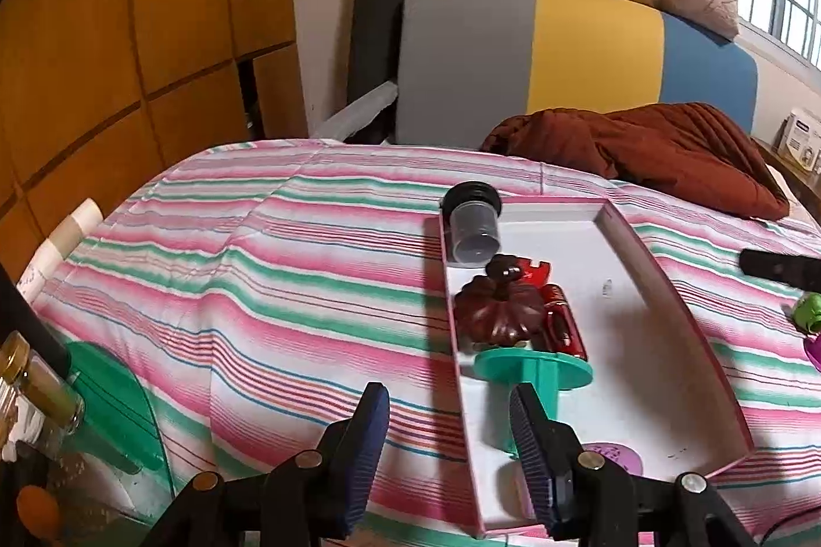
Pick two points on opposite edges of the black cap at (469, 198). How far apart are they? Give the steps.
Real span ≈ 5.3 cm
Edge pixels: (441, 201), (499, 196)
Span in the image = √((499 - 441)² + (201 - 196)²) = 58 px
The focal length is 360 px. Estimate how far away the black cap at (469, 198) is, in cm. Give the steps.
Depth = focal length · real span / span in the image = 360 · 5.3 / 58 = 32.9 cm
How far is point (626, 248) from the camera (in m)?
0.324
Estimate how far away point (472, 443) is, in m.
0.202
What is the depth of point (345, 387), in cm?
23.2
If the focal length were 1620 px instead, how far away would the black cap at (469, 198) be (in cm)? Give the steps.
Depth = focal length · real span / span in the image = 1620 · 5.3 / 58 = 148.0 cm
